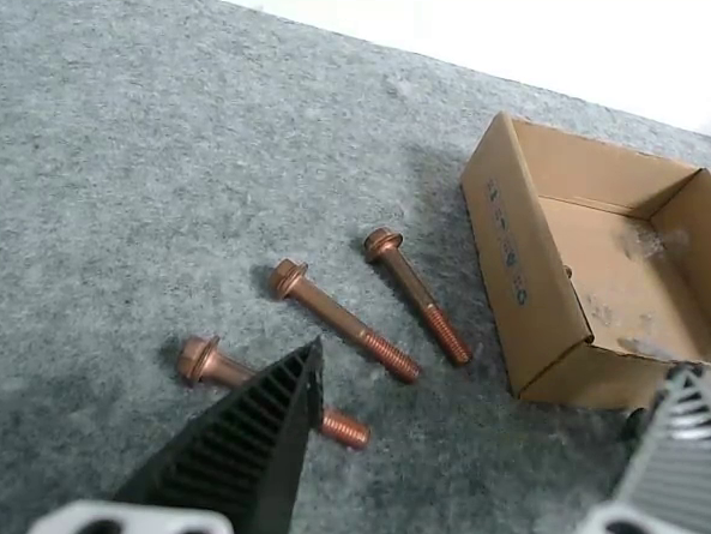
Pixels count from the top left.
Question: So is pixel (126,143) further from the camera than 10 cm, would you say? True or false?
Answer: True

Question: does pixel (54,148) sit closer to the lens than pixel (264,121) does
True or false?
Answer: True

Question: How far back from the lens is pixel (542,375)? [cm]
Answer: About 23.0 cm

Question: If you measured straight from pixel (289,419) to pixel (380,454) with a ruler, what would you get? [cm]
Answer: About 11.4 cm

Question: depth of pixel (431,216) relative to pixel (380,454), how much more
[cm]
Answer: About 11.5 cm

Question: Now find how far pixel (264,121) is from pixel (431,216). [cm]
Answer: About 11.9 cm

Question: how far is pixel (54,148) from pixel (542,375) in real life
[cm]
Answer: About 25.4 cm

